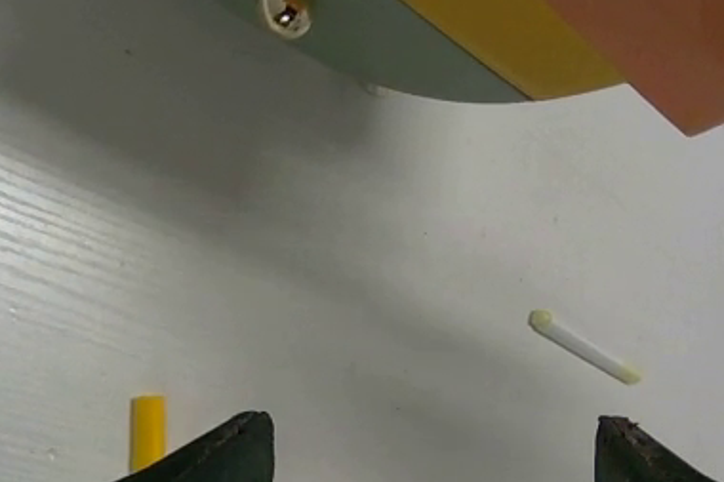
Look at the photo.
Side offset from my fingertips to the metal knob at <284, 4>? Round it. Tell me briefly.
From here, 6 cm left.
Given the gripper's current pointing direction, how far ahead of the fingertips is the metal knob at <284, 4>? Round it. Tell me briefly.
20 cm or so.
